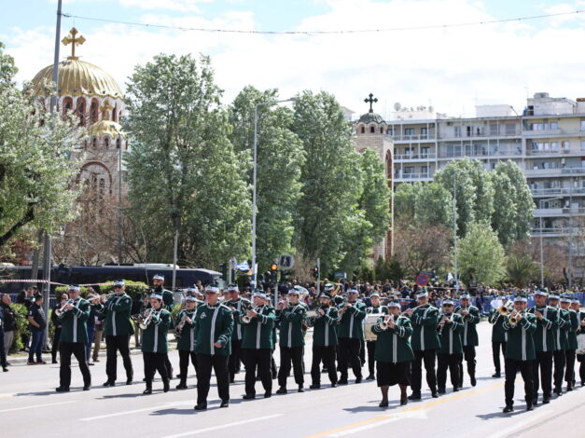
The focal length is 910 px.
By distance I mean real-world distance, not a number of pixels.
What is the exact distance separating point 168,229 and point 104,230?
1124 cm

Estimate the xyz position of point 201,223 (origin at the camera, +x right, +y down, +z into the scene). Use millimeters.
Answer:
(-4521, 207, 44703)

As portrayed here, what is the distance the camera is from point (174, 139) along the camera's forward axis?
44928 millimetres

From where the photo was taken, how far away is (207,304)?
1370 cm

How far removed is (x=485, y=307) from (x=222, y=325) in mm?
37569

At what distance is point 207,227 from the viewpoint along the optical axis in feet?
146

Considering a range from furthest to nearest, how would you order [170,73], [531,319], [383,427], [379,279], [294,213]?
[379,279] > [294,213] > [170,73] > [531,319] > [383,427]

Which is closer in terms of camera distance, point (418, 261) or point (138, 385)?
point (138, 385)

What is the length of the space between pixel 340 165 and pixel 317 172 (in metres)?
1.50

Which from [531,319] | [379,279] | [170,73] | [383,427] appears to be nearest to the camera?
[383,427]

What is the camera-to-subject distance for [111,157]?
60000 millimetres

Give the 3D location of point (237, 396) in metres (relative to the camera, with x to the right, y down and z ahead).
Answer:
(-0.93, 3.01, 15.34)

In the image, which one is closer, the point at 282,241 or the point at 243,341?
the point at 243,341

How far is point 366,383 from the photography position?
17.8 m

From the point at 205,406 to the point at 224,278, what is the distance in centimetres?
3132

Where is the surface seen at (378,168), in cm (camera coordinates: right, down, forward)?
(638, -378, 6751)

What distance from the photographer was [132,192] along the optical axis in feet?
147

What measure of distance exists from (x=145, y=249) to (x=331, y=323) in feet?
103

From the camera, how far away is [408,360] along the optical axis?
45.5 ft

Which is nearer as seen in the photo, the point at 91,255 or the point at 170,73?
the point at 170,73

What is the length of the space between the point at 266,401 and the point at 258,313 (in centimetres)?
148

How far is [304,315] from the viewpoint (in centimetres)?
1662

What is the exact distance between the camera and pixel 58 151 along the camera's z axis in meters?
28.8
